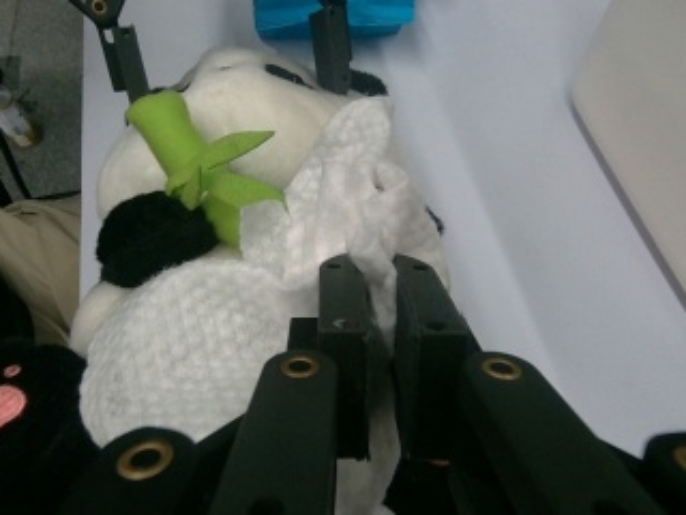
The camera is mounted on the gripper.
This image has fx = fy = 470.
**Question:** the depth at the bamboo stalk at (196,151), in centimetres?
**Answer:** around 15 cm

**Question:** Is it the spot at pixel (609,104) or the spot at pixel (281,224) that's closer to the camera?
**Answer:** the spot at pixel (281,224)

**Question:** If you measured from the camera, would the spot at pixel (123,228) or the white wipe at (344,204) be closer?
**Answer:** the white wipe at (344,204)

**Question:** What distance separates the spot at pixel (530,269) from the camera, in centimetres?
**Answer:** around 27 cm

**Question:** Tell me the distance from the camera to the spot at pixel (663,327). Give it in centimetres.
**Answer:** around 25 cm

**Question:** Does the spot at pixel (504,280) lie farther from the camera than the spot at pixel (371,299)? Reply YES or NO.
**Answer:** YES

